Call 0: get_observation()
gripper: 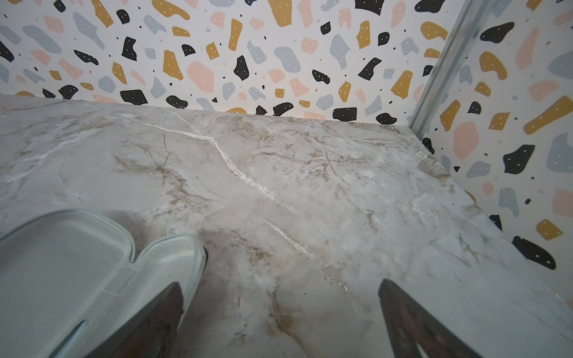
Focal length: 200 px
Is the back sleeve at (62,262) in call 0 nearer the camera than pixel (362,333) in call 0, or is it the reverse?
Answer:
pixel (362,333) in call 0
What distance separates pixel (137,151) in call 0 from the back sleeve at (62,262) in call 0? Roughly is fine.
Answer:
18 centimeters
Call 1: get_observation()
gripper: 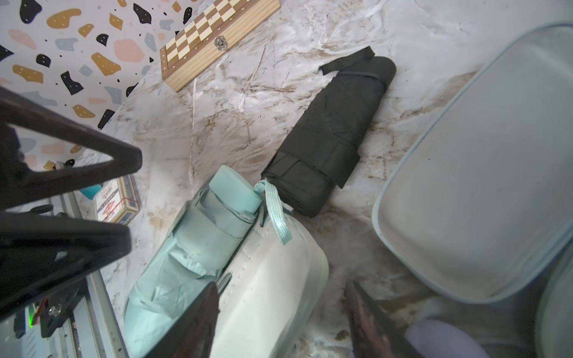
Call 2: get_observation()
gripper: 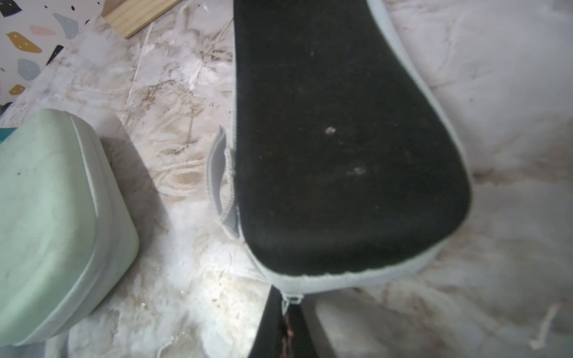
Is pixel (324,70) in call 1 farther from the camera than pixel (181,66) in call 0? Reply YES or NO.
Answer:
NO
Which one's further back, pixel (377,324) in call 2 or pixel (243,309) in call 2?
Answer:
pixel (243,309) in call 2
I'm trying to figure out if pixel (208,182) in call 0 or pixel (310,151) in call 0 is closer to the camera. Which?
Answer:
pixel (208,182) in call 0
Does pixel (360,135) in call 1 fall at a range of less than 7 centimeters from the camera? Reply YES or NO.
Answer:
NO
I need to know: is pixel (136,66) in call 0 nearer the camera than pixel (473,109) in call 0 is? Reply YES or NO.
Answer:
NO
